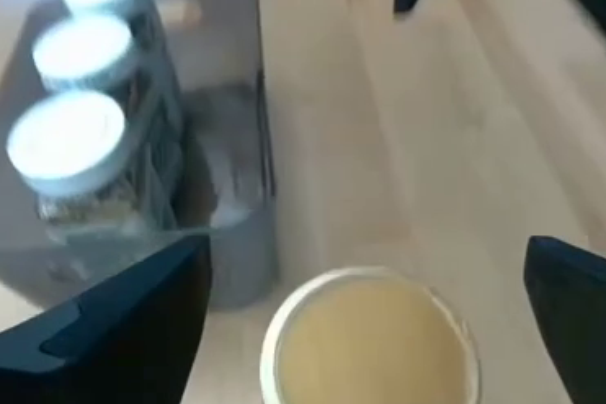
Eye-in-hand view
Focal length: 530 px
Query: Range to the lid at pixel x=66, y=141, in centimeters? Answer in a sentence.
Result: Along the camera's viewing axis, the lid at pixel x=66, y=141 is 19.8 centimeters out.
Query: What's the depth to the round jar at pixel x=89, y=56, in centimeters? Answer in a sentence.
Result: The round jar at pixel x=89, y=56 has a depth from the camera of 23.2 centimeters.
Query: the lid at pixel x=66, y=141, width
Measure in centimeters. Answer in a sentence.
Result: Edge to edge, the lid at pixel x=66, y=141 spans 4.4 centimeters.
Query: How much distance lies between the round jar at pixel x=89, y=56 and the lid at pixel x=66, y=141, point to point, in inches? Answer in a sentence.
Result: A string stretched from the round jar at pixel x=89, y=56 to the lid at pixel x=66, y=141 would measure 2.0 inches.
